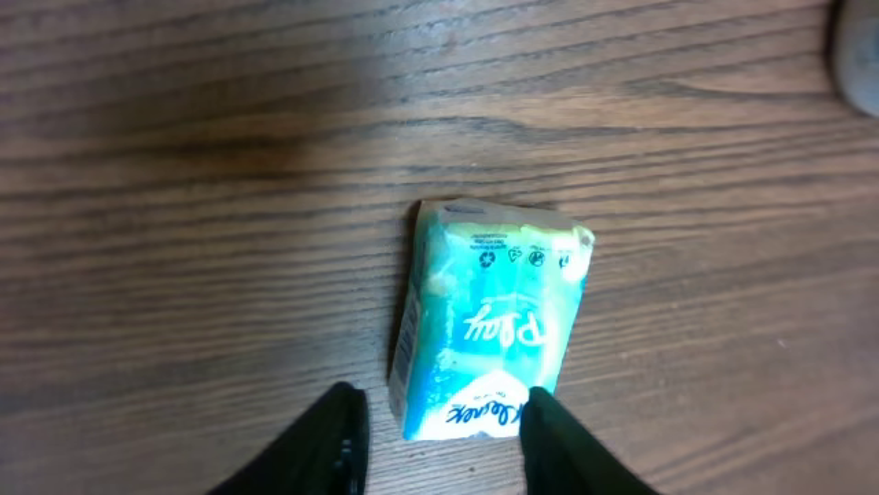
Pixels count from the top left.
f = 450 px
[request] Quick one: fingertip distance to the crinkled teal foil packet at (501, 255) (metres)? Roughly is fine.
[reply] 0.05 m
